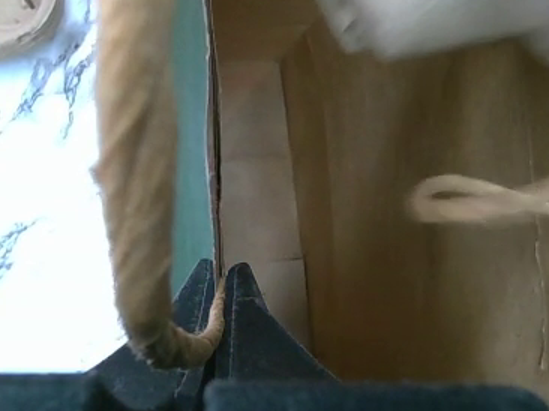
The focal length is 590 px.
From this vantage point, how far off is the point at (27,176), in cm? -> Maybe 43.5 cm.
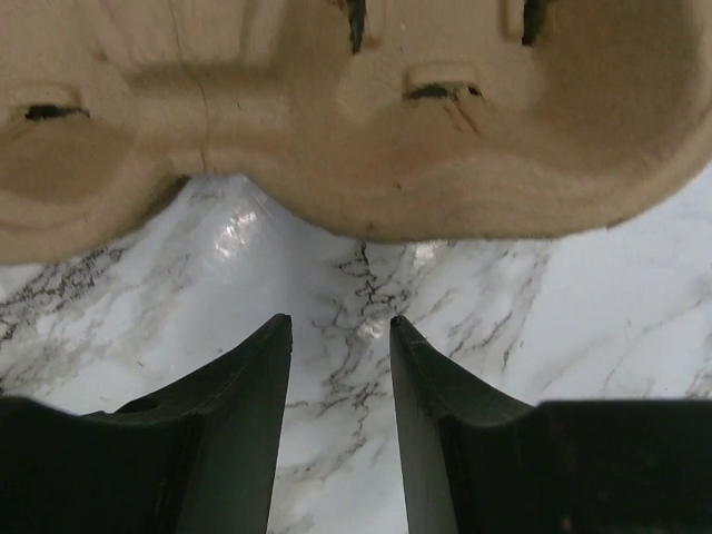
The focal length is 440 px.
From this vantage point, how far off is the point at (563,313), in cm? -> Maybe 16.7 cm.
